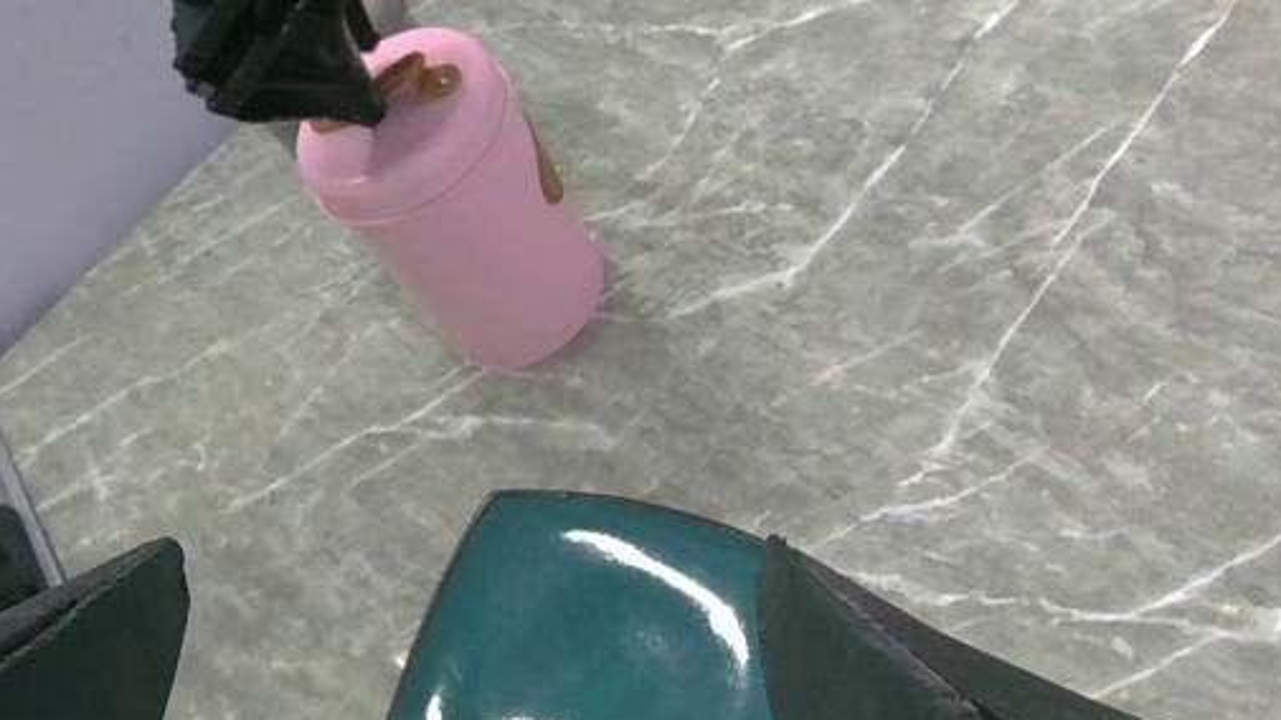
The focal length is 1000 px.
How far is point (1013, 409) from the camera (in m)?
0.45
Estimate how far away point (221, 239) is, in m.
0.75
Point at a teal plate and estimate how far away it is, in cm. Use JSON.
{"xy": [584, 700], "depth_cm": 45.6}
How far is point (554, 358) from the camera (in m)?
0.57
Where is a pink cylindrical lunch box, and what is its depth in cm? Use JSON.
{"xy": [470, 219], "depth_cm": 47.9}
